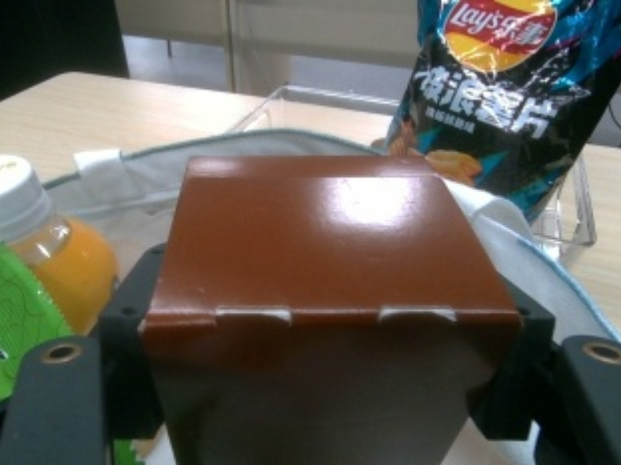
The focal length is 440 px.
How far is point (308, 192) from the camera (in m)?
0.090
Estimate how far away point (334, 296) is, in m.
0.067
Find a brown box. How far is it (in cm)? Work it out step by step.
Location: (332, 324)
Edges: (146, 318), (518, 318)
Size in the image = 518 − 146 = 372 px
Real size ≈ 5.5 cm
Depth = focal length × real size / size in the image = 440 × 5.5 / 372 = 6.5 cm
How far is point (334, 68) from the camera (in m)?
2.389
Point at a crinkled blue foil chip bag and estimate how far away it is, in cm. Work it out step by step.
Location: (526, 62)
Edges: (419, 27), (601, 114)
Size in the image = √((601 − 419)² + (114 − 27)²) = 202 px
Real size ≈ 12.8 cm
Depth = focal length × real size / size in the image = 440 × 12.8 / 202 = 27.9 cm
